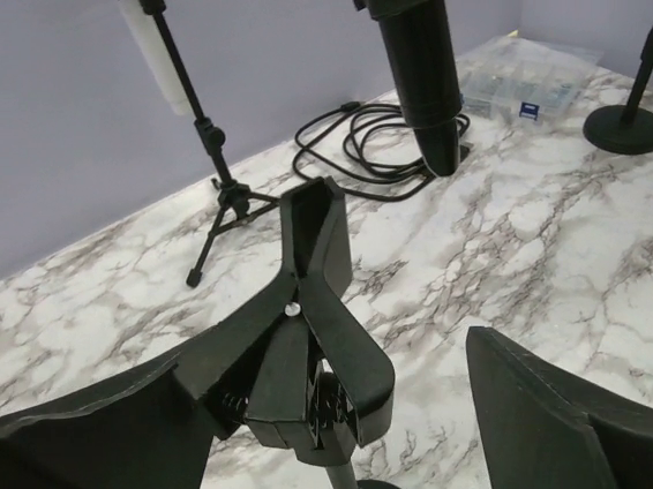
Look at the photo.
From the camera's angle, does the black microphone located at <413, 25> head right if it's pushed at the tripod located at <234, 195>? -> no
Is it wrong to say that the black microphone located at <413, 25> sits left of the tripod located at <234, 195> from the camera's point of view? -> yes
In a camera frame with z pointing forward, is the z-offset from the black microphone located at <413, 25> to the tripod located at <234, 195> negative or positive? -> positive
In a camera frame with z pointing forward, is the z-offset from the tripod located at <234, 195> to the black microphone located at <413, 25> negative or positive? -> negative
